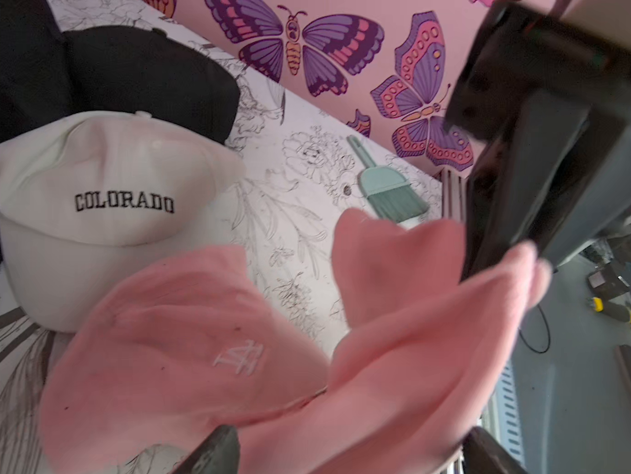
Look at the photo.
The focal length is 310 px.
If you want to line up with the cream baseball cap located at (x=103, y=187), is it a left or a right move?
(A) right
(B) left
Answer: (B) left
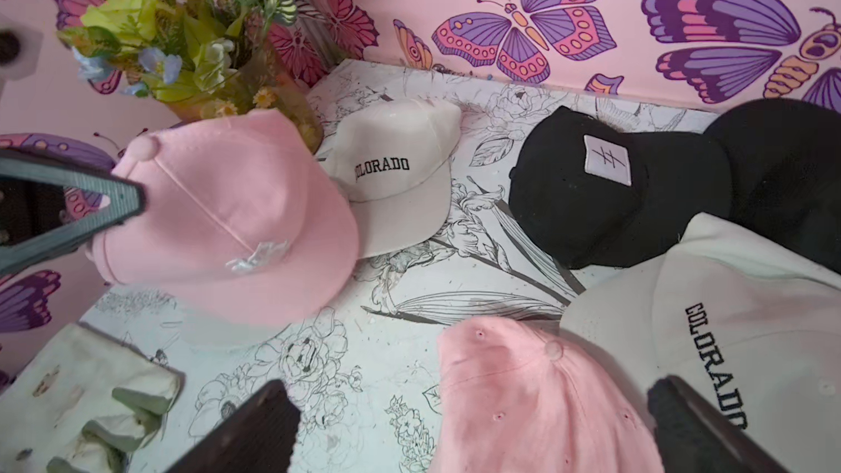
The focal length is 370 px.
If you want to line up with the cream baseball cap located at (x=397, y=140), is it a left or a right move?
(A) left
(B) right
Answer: (A) left
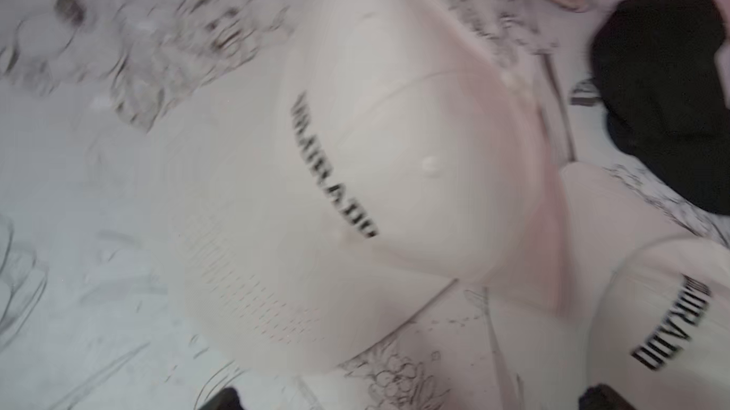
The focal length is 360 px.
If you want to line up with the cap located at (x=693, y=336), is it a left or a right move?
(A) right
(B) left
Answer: (A) right
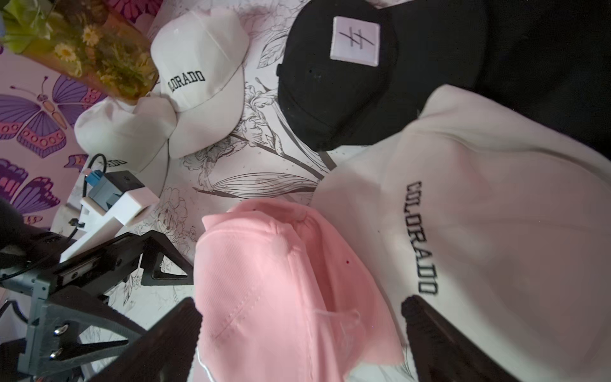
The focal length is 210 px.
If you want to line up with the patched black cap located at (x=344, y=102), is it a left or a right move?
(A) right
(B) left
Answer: (A) right
